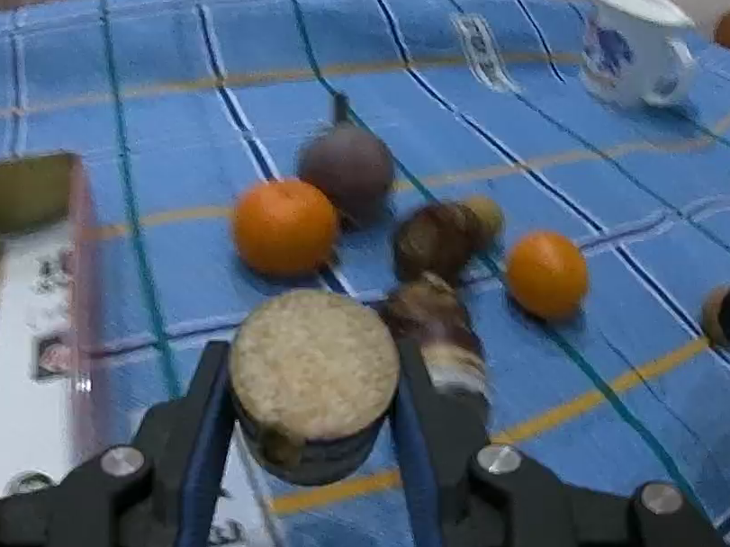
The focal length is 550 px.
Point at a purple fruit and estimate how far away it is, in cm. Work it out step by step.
Location: (347, 165)
Edges: (317, 131), (386, 203)
Span in pixels = √((386 − 317)² + (203 − 131)²) = 100 px
Real span ≈ 4.8 cm
Depth = focal length × real span / span in pixels = 550 × 4.8 / 100 = 26.4 cm
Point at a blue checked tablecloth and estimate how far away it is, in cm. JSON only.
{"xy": [643, 413], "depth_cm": 18.0}
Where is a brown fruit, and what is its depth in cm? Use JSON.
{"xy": [440, 237], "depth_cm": 23.2}
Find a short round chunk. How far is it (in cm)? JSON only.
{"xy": [316, 368], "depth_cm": 10.2}
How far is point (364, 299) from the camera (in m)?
0.23
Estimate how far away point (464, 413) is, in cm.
9.1
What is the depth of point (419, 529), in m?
0.08
